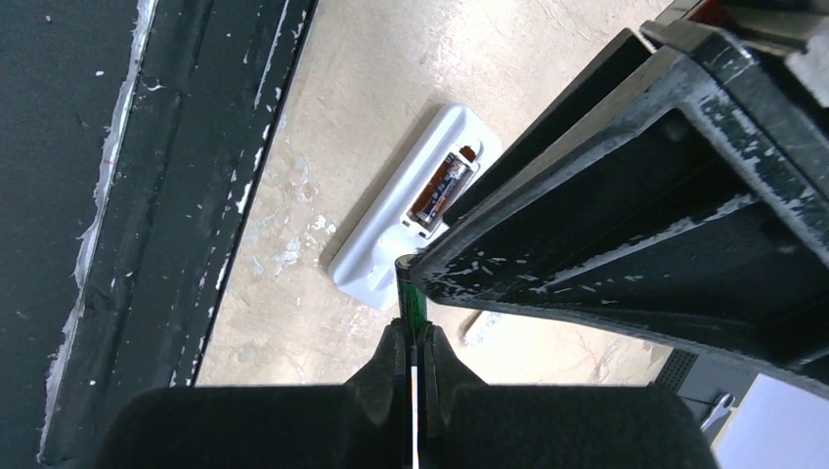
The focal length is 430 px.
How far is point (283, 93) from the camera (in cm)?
22.4
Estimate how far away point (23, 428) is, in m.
0.21
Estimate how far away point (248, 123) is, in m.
0.21
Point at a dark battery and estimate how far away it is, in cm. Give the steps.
Position in the image: (427, 214)
Edges: (421, 219), (459, 160)
Span in the image = sqrt((459 - 421)^2 + (219 - 160)^2) = 70 px
Physical span: about 4.2 cm
Distance from the camera = focal length * physical span / span in the image = 430 * 4.2 / 70 = 25.8 cm
